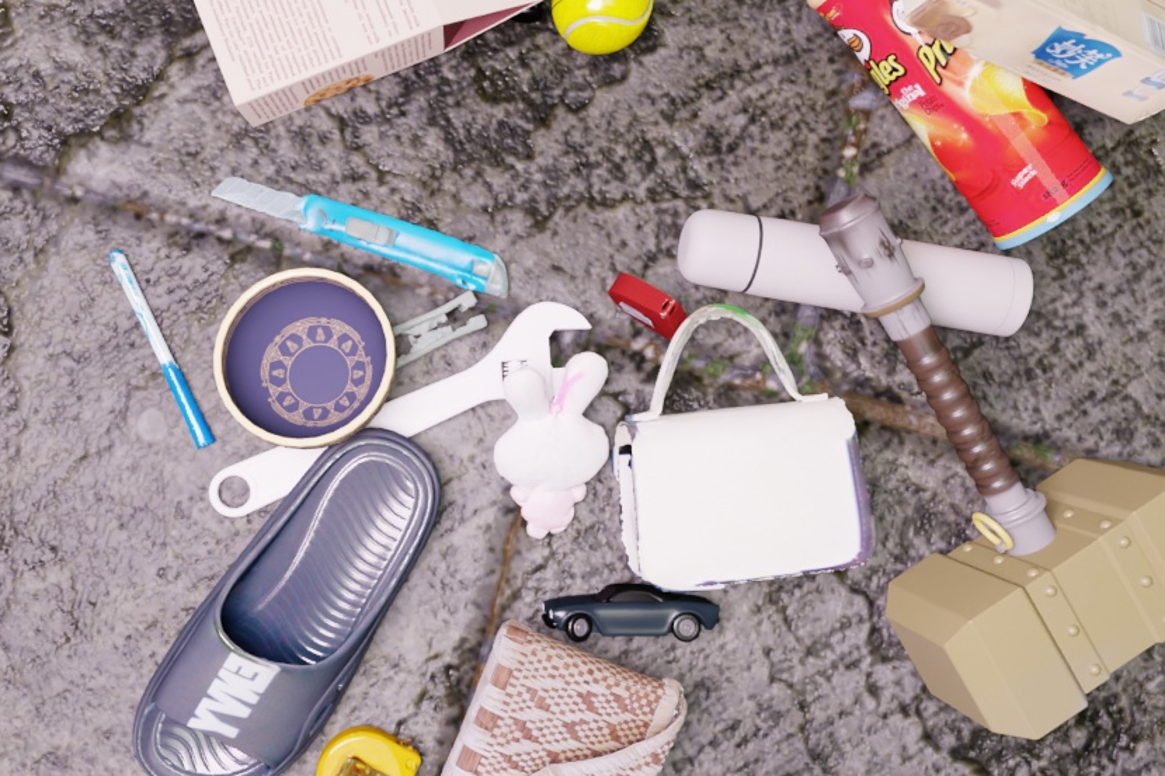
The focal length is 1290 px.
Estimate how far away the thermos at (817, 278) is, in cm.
84.7
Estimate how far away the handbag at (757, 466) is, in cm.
82.5
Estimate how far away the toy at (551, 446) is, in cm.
82.9
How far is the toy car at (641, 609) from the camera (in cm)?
82.8
